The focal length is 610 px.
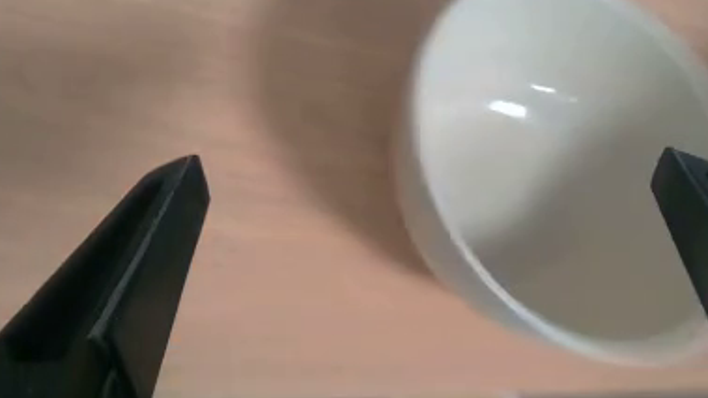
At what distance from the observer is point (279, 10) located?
248mm

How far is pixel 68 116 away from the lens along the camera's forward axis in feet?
0.661

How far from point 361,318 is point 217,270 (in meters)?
0.053

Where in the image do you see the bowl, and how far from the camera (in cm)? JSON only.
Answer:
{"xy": [559, 163], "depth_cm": 25.4}

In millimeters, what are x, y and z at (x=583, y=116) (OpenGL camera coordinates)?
(96, 34, -248)

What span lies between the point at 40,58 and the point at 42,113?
20 millimetres

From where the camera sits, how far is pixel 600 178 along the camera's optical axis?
24.8 centimetres

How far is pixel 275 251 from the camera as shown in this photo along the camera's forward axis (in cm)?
21.3

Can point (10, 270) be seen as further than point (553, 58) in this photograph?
No

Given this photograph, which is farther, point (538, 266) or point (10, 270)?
point (538, 266)

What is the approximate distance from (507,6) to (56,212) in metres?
0.162

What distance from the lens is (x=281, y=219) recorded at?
21.8 cm

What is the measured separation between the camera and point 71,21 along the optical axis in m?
0.213

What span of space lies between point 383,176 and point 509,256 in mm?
61

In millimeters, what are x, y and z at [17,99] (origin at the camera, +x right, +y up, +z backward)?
(-105, 31, -197)

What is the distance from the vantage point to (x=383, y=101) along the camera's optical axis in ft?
0.827

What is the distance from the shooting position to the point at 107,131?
205 millimetres
